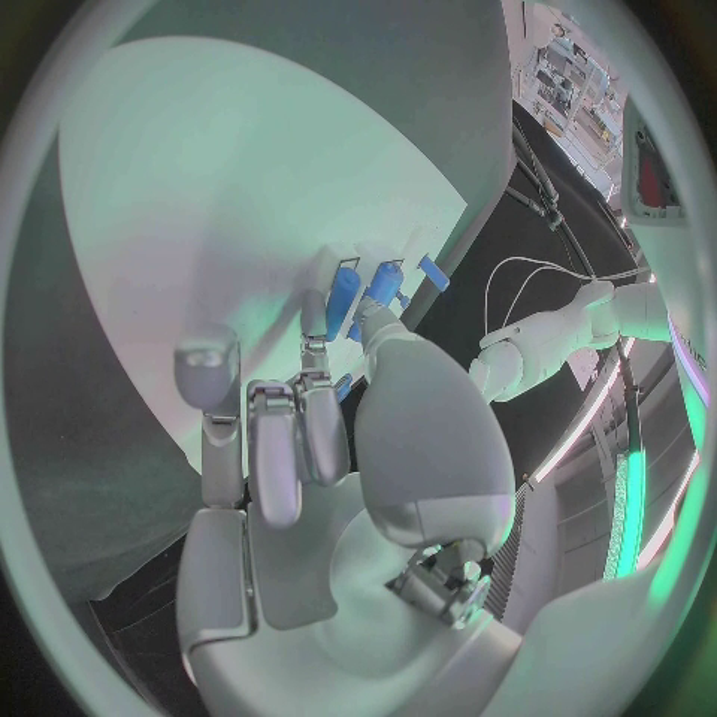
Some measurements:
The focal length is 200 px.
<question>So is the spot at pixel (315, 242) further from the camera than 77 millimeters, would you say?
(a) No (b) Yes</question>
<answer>b</answer>
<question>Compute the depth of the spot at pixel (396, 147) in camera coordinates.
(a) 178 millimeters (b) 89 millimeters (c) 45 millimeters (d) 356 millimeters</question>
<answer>b</answer>
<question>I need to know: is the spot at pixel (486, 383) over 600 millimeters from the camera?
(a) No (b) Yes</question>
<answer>a</answer>
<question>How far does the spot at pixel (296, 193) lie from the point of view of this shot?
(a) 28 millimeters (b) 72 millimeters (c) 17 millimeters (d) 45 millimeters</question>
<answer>b</answer>
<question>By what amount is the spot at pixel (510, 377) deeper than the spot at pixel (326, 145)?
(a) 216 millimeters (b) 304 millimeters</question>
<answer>a</answer>
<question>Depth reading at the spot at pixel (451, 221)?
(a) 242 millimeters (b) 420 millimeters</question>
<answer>a</answer>
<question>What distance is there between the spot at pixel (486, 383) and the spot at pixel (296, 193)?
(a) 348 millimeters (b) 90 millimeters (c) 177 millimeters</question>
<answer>a</answer>
